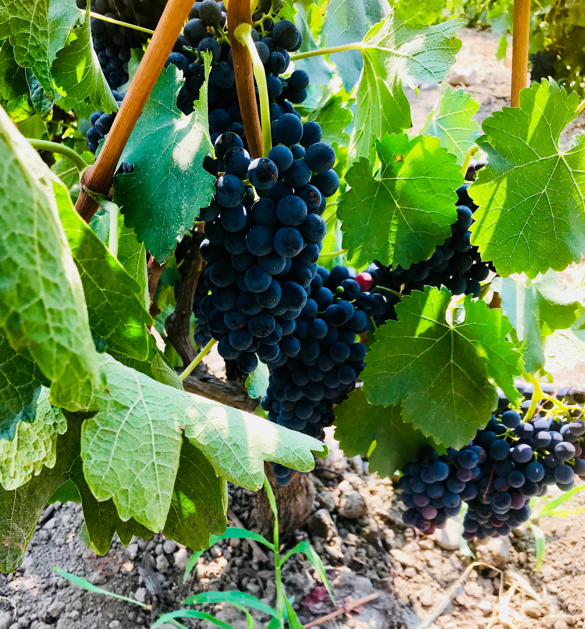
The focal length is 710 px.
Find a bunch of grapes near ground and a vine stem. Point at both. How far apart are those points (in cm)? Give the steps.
Bunch of grapes near ground: pixel (321, 355), depth ≈ 52.6 cm
Vine stem: pixel (260, 82), depth ≈ 38.8 cm
Gap across the image ≈ 16.2 cm
Depth gap = 52.6 − 38.8 = 13.8 cm
Total distance = √(gap across the image² + depth gap²) = √(16.2² + 13.8²) = 21.3 cm
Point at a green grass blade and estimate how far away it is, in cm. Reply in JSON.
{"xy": [232, 599], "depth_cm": 61.7}
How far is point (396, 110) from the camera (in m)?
0.470
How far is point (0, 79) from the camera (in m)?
0.412
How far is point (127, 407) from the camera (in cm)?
31.2
